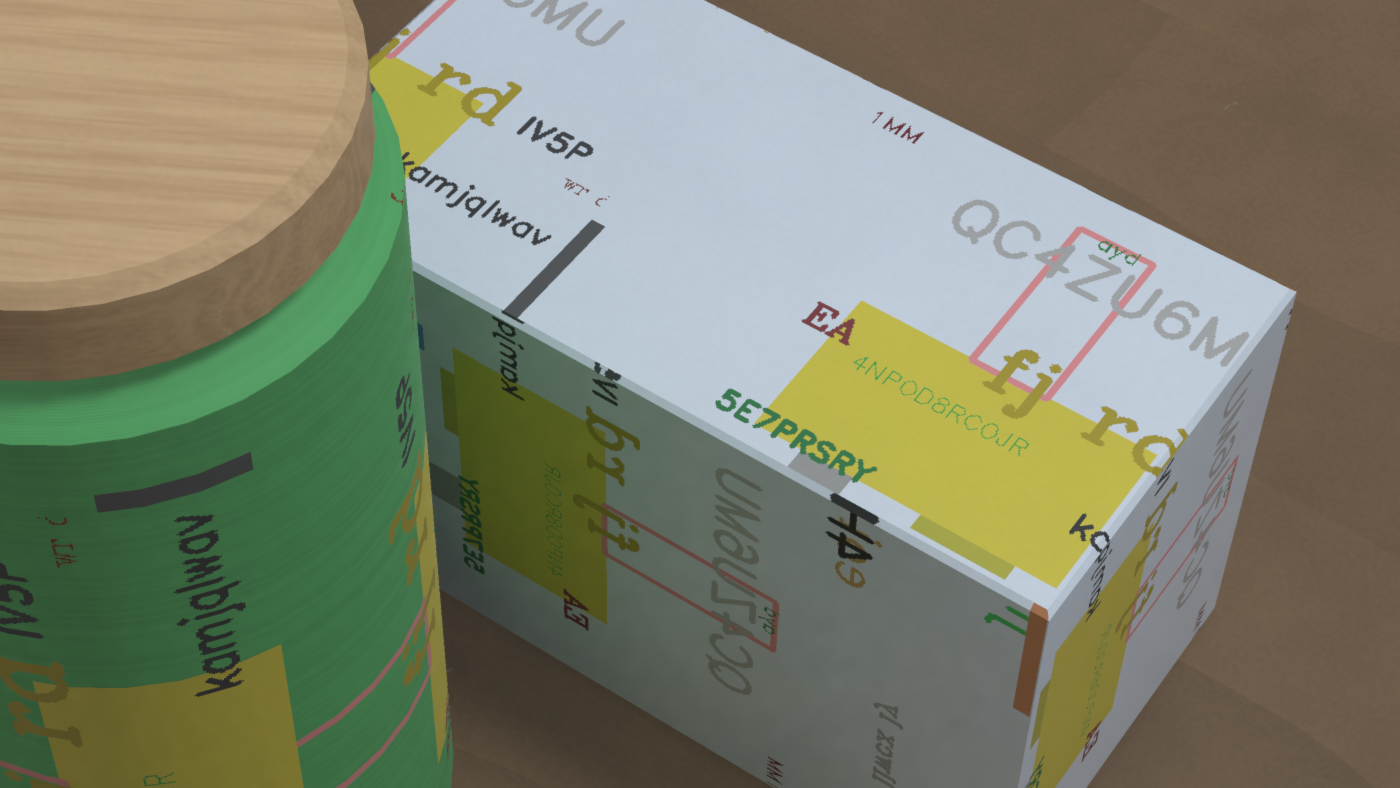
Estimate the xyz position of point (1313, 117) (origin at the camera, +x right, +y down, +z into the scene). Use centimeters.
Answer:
(10.5, -4.7, 52.0)

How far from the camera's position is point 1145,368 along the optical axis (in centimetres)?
38.9

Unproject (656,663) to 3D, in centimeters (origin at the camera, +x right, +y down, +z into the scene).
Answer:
(-0.6, 3.8, 43.0)

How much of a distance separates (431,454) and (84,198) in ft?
0.41

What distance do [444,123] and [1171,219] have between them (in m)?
0.14

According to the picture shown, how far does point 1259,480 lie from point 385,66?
0.496 feet

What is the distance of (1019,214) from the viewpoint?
0.41m

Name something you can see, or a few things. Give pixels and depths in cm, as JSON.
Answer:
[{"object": "box", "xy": [810, 397], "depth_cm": 38.5}]

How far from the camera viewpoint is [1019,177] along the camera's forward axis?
409 mm

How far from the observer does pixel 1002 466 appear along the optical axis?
0.38 metres

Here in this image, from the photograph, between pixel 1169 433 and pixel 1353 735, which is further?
pixel 1353 735

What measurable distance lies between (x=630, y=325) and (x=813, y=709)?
0.06 m

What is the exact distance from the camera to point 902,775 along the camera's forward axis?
410 mm

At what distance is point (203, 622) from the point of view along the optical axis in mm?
342

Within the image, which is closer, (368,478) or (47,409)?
(47,409)

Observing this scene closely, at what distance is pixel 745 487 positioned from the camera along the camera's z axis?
38.5cm

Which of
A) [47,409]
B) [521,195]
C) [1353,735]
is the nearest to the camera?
[47,409]

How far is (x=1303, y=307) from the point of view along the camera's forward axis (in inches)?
19.41
